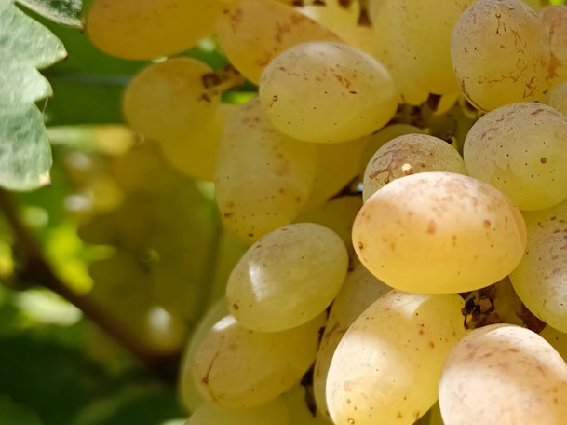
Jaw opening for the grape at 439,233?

0.6 inches

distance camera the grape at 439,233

7.4 inches

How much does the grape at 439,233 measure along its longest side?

0.8 inches

